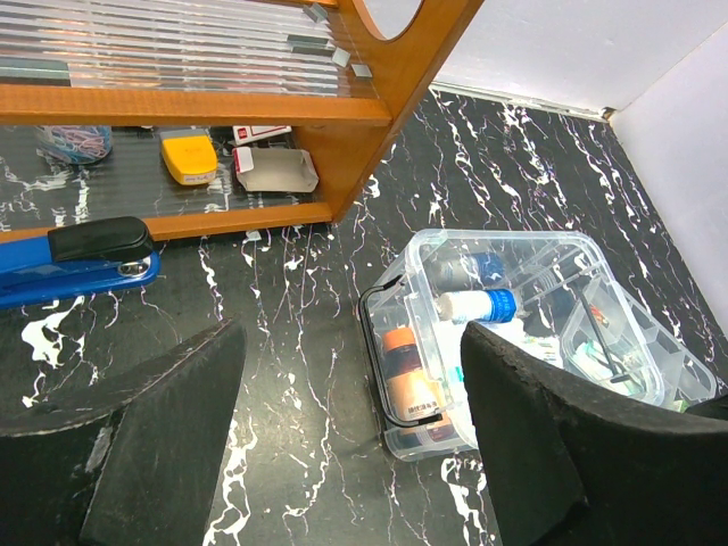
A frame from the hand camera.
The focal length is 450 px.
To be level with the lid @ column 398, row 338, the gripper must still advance thirteen centimetres.
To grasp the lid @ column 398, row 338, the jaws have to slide right.
